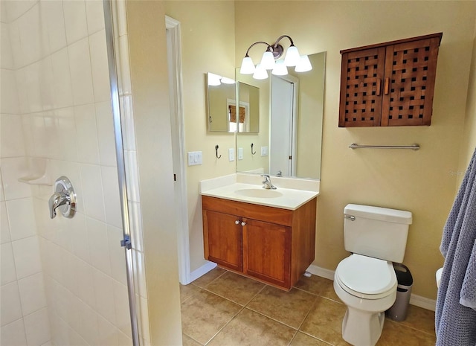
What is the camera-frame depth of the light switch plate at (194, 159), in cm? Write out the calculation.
Edge pixels: (187, 158), (202, 158)
True span across the view: about 12.6 cm
Span in pixels = 202 - 187 = 15 px
Focal length: about 250 px
Depth = focal length * true span / span in pixels = 250 * 12.6 / 15 = 210.0 cm
